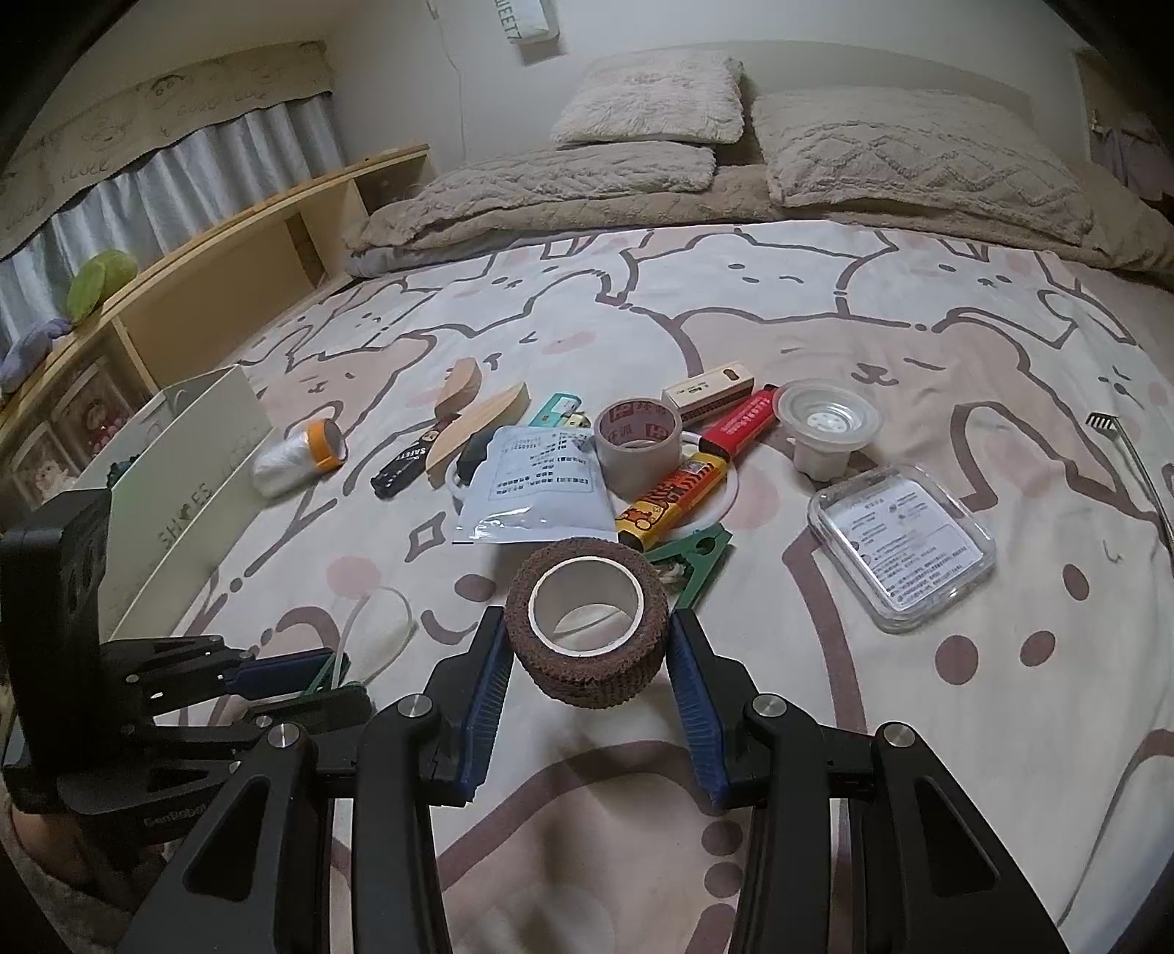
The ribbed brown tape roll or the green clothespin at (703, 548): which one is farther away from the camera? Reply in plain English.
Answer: Probably the green clothespin.
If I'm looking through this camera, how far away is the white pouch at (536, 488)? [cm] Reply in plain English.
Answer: Approximately 19.3 centimeters.
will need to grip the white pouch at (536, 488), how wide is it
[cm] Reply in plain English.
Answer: Probably around 6.0 centimeters.
